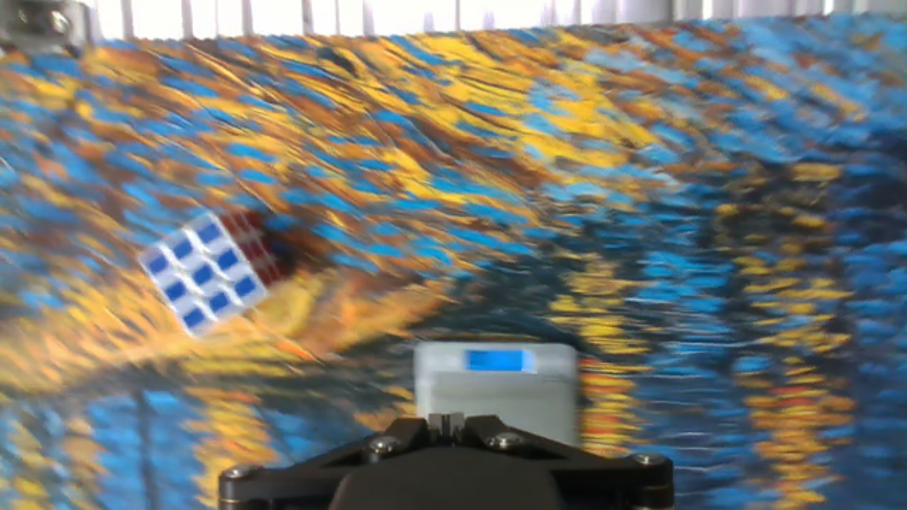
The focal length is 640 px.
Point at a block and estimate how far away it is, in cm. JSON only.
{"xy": [213, 268], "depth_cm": 38.0}
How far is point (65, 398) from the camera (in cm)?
44.5
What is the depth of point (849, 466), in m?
0.447
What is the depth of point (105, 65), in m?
0.421
